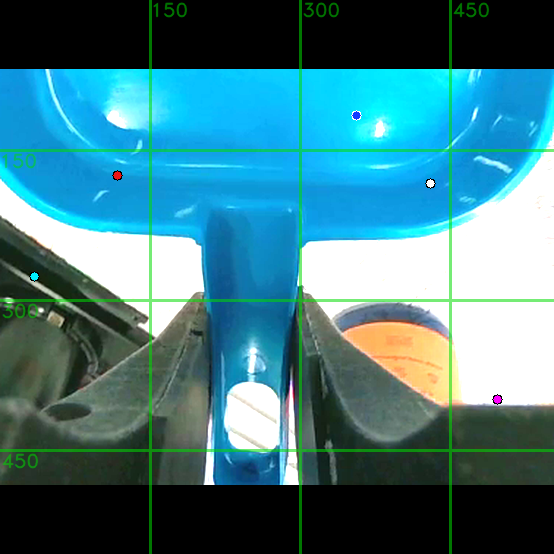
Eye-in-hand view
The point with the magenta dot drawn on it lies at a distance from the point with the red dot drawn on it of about 220 millimetres.
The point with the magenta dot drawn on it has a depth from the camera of 280 millimetres.
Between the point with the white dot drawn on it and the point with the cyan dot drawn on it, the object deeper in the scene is the point with the cyan dot drawn on it.
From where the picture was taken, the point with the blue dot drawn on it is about 131 millimetres away.
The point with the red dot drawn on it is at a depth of 132 millimetres.
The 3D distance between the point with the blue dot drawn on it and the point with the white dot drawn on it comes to 23 millimetres.
